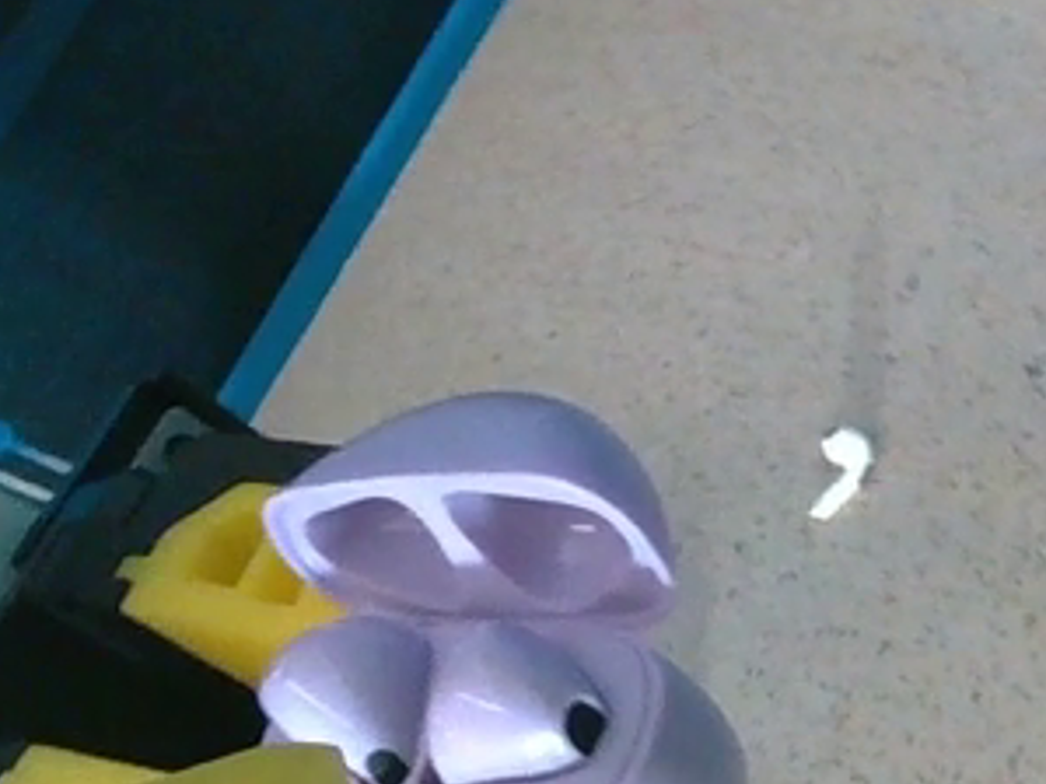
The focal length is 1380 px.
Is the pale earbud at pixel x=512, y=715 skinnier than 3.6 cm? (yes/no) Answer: Yes.
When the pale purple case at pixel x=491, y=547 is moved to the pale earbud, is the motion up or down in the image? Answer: Down.
